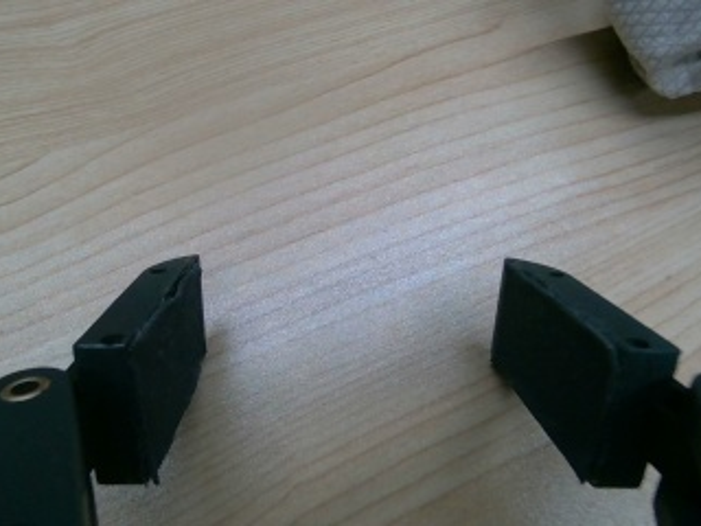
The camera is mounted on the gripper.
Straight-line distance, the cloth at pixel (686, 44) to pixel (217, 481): sixteen centimetres.
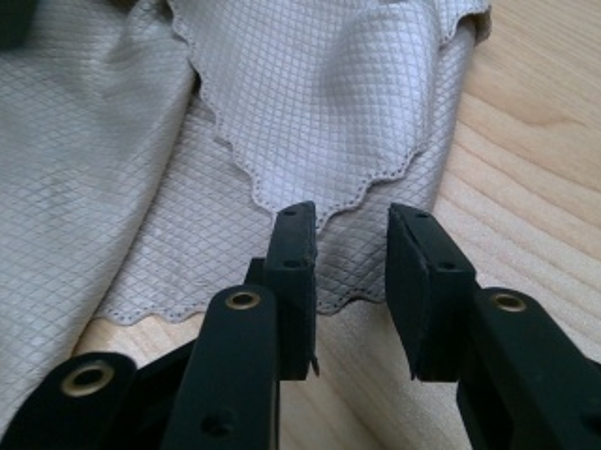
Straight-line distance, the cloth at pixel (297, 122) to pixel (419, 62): four centimetres.
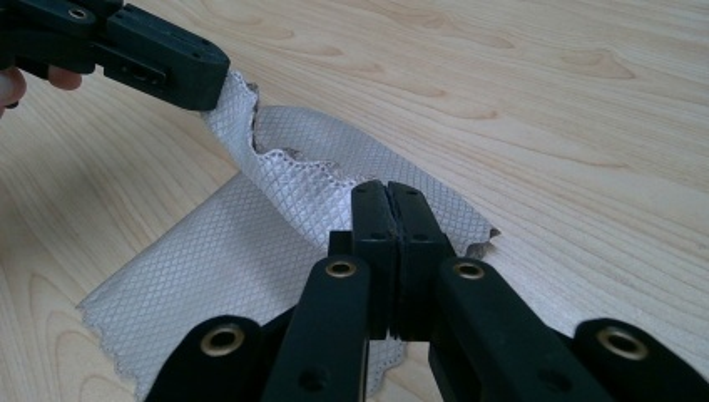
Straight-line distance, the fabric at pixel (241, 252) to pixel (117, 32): ten centimetres.
